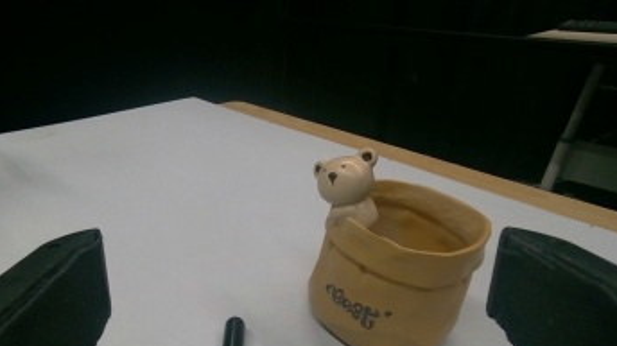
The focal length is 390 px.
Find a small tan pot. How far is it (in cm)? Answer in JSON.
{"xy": [391, 273], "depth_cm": 17.7}
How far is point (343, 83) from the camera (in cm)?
156.6
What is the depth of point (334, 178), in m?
0.186
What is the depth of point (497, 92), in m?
1.424
